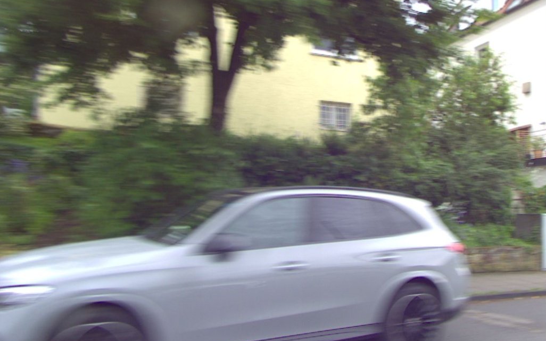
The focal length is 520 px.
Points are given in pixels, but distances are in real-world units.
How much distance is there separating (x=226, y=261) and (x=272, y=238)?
0.47m

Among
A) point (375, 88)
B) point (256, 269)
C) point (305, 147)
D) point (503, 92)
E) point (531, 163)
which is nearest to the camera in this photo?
point (256, 269)

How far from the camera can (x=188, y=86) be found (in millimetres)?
15670

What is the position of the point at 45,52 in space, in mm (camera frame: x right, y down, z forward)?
(-3007, -1494, 7593)

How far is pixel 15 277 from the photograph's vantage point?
3779 millimetres

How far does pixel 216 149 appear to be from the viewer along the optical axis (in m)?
8.96

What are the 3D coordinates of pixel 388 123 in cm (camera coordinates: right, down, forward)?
(273, -106, 1217)

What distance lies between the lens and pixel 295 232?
4.58 metres

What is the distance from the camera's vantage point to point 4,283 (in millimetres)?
3909

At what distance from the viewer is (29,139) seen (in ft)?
34.2

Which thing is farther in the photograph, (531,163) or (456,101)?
(531,163)

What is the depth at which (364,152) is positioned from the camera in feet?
42.1

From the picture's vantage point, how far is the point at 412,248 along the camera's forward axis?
195 inches

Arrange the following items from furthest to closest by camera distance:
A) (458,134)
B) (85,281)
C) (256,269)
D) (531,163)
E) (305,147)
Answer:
(531,163)
(458,134)
(305,147)
(256,269)
(85,281)

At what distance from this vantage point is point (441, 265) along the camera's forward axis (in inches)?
201

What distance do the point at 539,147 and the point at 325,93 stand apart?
25.1ft

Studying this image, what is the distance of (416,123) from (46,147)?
26.8 feet

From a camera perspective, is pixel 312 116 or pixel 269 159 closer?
pixel 269 159

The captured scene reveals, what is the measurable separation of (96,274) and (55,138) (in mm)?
7497

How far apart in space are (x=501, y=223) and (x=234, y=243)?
889 centimetres

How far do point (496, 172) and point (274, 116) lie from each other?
7081 mm

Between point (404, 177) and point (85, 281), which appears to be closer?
point (85, 281)

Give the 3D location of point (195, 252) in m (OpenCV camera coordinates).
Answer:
(-0.59, 0.62, 4.15)
